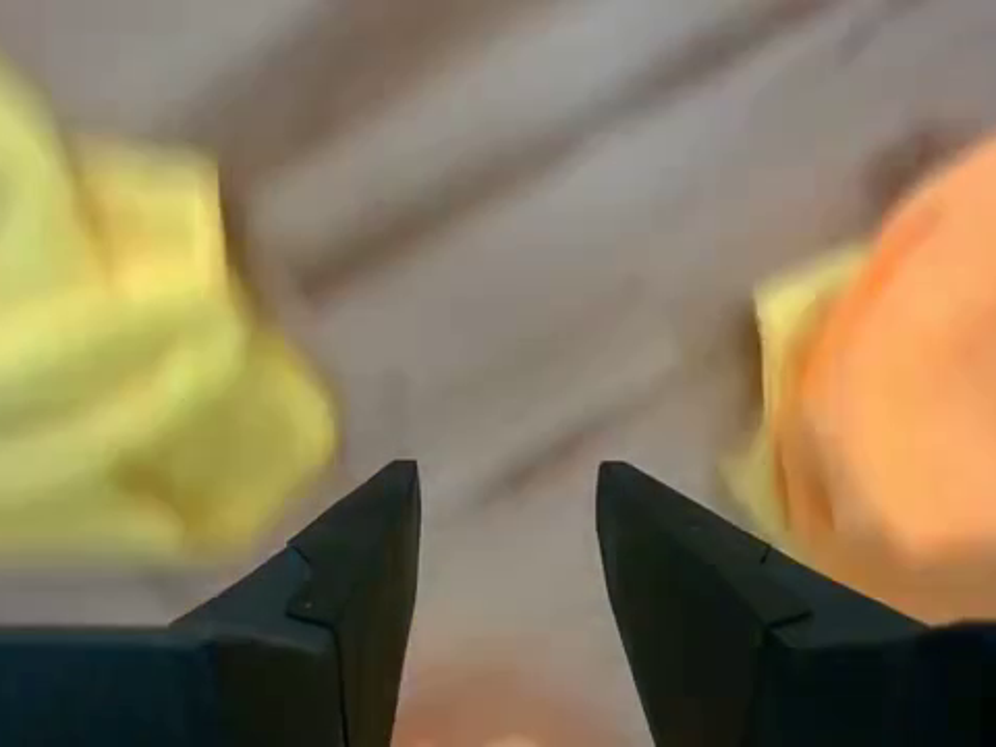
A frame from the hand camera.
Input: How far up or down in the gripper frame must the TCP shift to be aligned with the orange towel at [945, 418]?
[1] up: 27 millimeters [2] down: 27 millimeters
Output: 2
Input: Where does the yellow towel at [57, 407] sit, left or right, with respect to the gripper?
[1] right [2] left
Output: 2
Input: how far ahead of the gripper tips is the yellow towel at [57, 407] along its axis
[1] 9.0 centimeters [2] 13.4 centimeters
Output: 1
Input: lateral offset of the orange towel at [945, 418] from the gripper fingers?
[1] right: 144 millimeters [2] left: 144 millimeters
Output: 1
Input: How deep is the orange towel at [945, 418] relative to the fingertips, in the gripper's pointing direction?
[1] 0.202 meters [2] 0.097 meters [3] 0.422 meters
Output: 2
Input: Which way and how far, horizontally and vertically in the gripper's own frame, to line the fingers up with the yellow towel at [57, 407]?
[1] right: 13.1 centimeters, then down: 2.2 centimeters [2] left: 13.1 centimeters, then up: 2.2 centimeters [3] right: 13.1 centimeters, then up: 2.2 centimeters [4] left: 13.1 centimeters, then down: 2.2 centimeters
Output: 4
